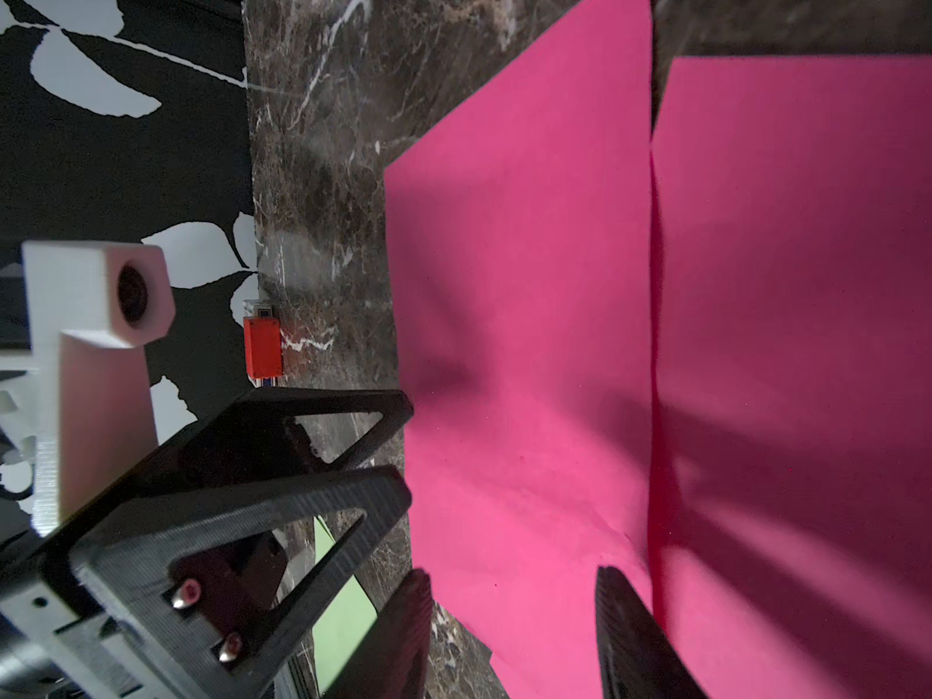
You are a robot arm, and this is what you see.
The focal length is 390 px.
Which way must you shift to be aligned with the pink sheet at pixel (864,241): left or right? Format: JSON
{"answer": "right"}

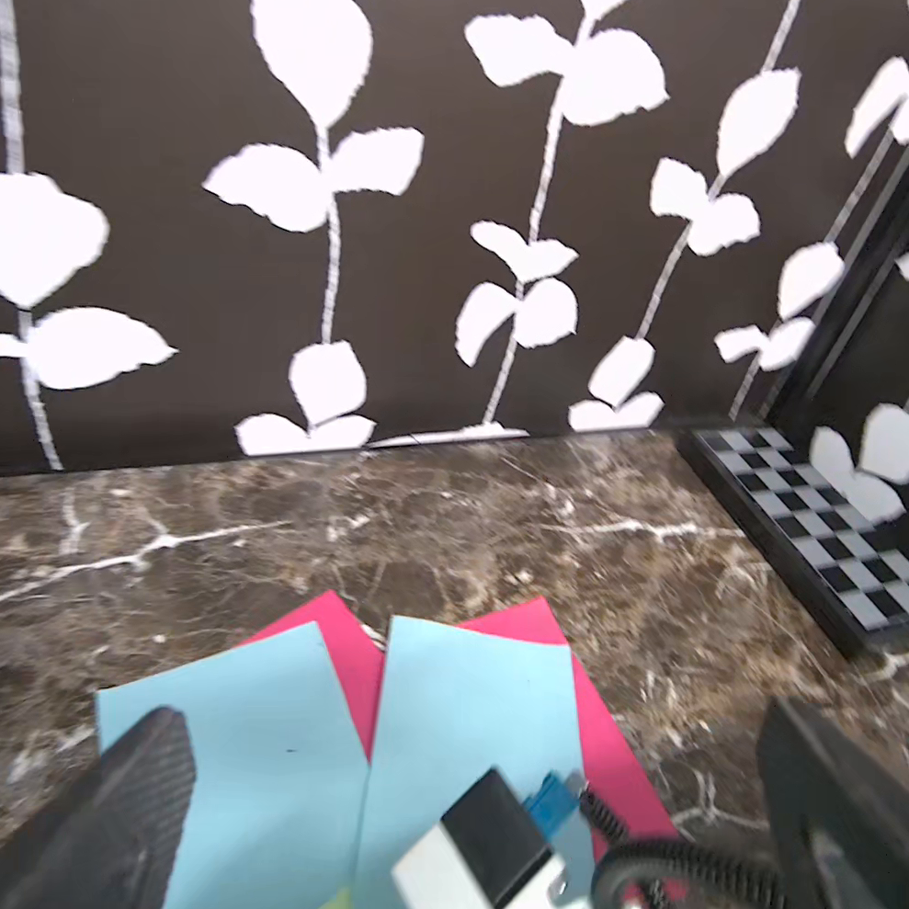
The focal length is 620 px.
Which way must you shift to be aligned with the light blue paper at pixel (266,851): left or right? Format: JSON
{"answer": "left"}

